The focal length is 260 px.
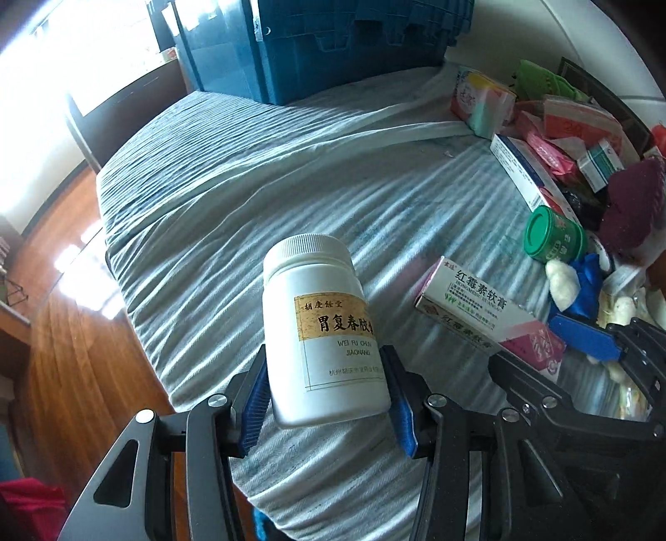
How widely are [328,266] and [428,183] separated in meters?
0.136

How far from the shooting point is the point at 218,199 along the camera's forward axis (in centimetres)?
17.6

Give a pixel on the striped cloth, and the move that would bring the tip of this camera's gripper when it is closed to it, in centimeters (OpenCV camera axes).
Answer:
(291, 166), offset (-2.9, -12.7, 5.4)

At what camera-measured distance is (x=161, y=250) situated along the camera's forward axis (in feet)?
0.543

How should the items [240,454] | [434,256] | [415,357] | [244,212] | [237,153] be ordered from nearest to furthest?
[240,454] < [415,357] < [434,256] < [244,212] < [237,153]

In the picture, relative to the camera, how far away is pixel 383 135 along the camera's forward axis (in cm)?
19.8

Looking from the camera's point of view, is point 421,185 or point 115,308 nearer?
point 421,185

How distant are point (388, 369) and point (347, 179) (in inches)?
5.93

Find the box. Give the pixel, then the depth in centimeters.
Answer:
[478,308], 11.8 centimeters

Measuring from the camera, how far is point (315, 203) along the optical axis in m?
0.179

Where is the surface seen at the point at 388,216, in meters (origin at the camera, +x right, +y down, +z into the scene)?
(0.041, -0.047, 0.170)

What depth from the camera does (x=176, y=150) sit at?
244 millimetres

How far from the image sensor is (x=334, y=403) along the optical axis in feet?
0.247

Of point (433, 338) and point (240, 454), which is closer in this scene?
point (240, 454)

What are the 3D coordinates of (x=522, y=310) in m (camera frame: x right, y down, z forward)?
(0.110, 0.015, 0.115)

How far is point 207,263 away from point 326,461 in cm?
14.0

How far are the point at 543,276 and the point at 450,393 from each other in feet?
0.395

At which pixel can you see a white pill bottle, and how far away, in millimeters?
(320, 325), 90 millimeters

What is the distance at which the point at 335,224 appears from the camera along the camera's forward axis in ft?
0.552

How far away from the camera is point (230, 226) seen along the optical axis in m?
0.171
